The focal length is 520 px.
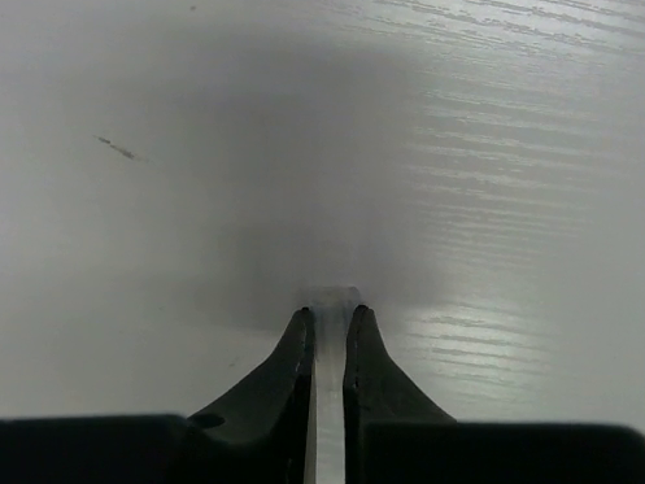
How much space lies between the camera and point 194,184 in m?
0.14

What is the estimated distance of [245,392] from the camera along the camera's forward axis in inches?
3.46

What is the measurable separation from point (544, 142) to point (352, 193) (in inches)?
2.01

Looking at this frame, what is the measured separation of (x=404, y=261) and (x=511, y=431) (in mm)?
110

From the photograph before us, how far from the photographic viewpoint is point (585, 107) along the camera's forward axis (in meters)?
0.12

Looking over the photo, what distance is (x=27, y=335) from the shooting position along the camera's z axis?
6.27 inches

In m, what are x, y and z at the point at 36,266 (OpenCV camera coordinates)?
(-0.082, 0.007, 0.151)

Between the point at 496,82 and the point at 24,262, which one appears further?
the point at 24,262

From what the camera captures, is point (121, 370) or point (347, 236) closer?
point (347, 236)

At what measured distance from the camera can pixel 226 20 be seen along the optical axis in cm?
12.5

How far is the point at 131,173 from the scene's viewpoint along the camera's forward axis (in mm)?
140

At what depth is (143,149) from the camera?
0.14 m

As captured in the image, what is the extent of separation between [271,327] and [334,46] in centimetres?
7.9

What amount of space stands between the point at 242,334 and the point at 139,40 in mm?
83

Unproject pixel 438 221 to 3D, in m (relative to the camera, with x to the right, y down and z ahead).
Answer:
(0.031, -0.006, 0.137)

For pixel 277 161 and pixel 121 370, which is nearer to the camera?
pixel 277 161

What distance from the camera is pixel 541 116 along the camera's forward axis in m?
0.13
